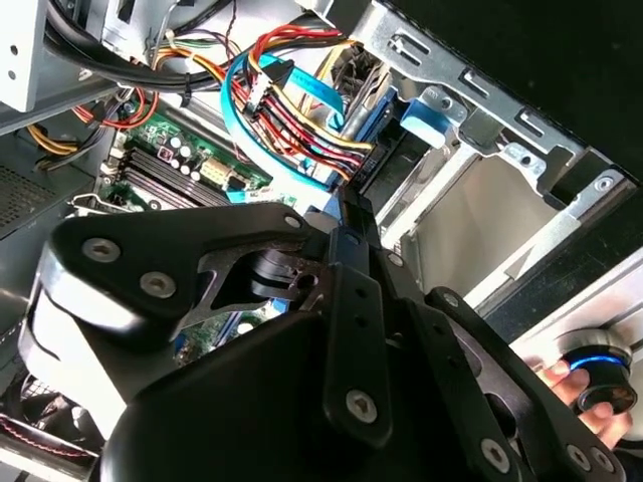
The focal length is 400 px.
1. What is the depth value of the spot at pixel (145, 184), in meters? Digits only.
0.339
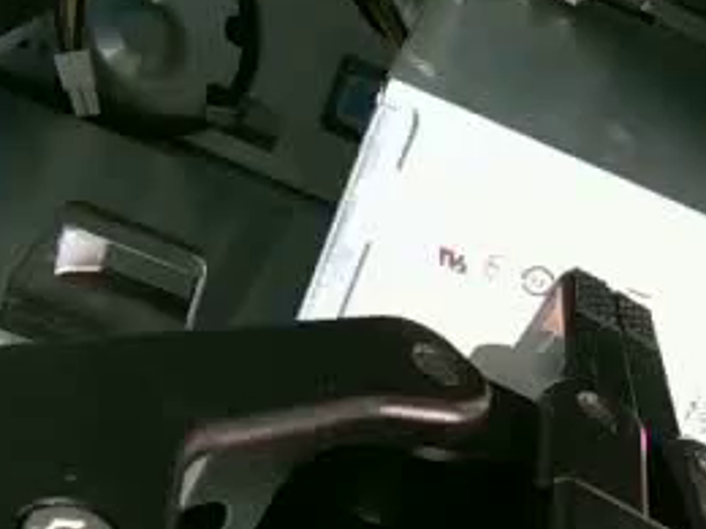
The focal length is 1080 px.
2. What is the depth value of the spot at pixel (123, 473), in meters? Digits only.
0.082
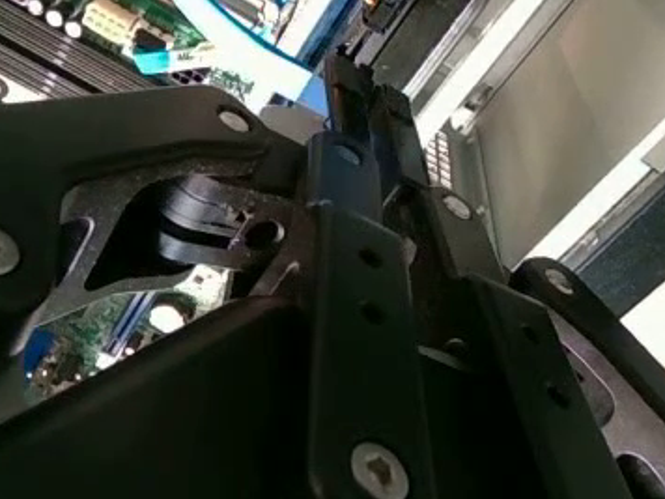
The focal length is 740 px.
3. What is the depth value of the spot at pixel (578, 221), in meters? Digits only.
0.182
